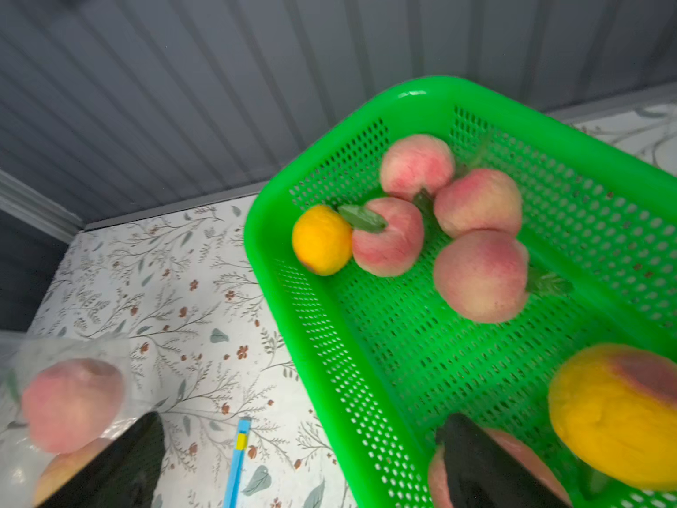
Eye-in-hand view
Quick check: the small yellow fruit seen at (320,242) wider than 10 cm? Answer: nope
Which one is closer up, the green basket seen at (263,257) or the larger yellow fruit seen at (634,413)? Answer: the larger yellow fruit
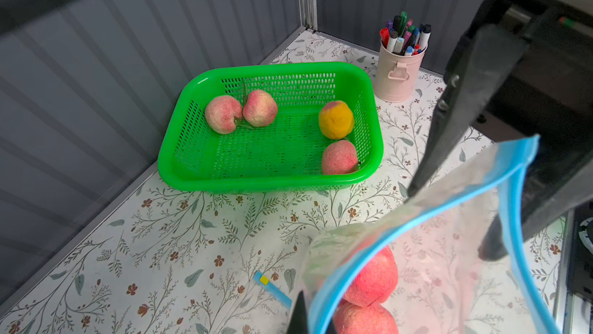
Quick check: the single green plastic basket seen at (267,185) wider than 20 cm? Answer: yep
